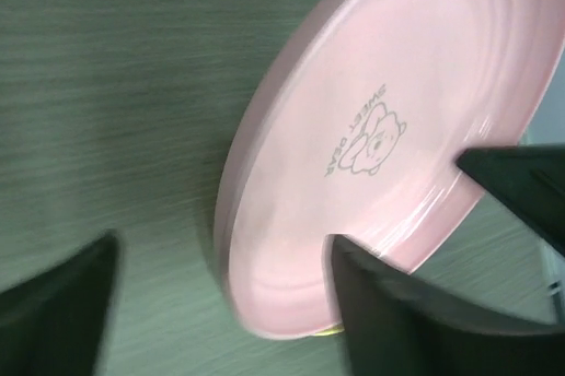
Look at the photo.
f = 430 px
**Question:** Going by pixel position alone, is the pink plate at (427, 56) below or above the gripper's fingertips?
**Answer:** above

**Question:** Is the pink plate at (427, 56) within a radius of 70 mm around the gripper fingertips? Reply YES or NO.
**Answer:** NO

